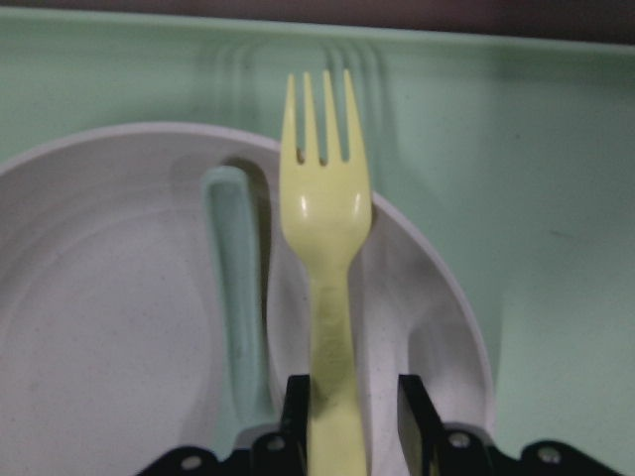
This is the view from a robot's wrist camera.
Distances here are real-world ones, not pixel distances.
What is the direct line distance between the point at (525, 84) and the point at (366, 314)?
9.5 cm

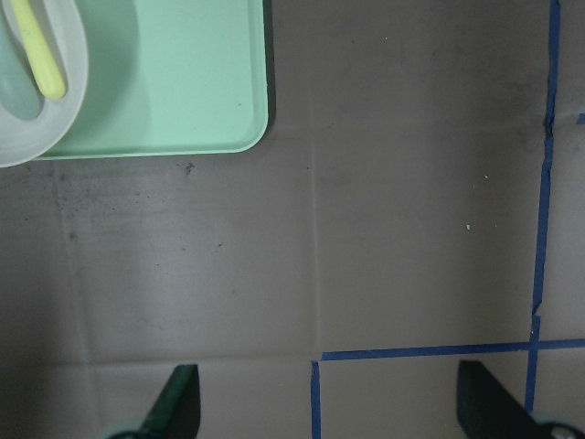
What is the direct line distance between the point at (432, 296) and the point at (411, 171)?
13.7 cm

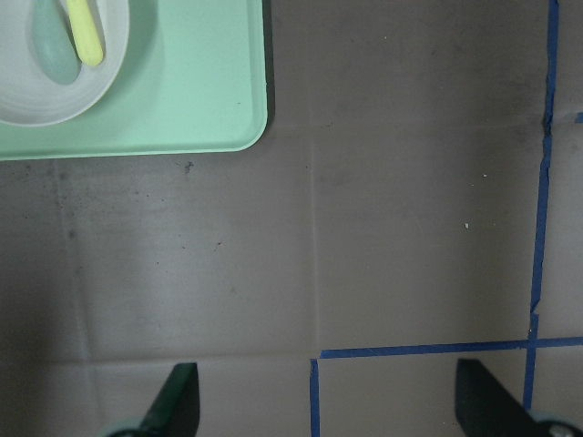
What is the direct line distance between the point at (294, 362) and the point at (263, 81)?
29.6 cm

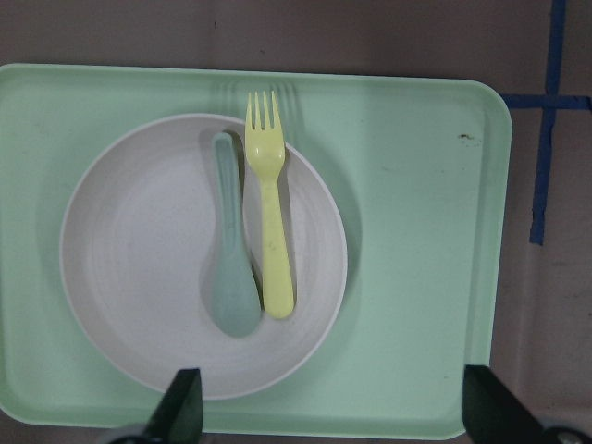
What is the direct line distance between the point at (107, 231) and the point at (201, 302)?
8.5 cm

